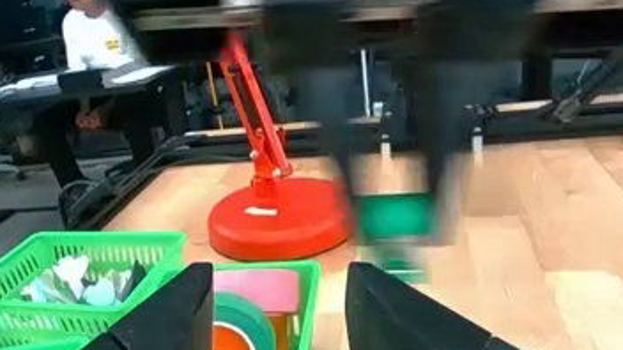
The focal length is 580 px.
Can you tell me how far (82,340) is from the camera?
0.329 m

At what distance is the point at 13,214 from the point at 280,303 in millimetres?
3091

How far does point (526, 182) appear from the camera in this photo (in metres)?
0.630

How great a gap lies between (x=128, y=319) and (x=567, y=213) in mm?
546

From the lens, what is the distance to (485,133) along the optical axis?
0.761 metres

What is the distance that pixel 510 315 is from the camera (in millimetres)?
418

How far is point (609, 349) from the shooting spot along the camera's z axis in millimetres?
380

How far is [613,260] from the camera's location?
47.6cm

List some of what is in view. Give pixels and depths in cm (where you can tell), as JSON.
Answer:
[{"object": "person", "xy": [98, 32]}, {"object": "tape rolls", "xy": [246, 340], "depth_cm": 30.8}]

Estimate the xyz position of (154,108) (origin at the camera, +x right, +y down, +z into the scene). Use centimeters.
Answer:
(-57.9, -24.4, 204.9)

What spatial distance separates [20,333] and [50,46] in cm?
356.7

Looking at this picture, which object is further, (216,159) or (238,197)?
(216,159)

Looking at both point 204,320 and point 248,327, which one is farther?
point 248,327

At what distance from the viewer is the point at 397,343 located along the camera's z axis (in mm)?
79

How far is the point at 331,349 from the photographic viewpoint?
0.402m

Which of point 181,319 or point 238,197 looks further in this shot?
point 238,197

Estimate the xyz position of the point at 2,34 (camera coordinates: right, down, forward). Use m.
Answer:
(-2.013, -0.923, 3.487)

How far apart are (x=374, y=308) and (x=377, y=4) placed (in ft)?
0.401
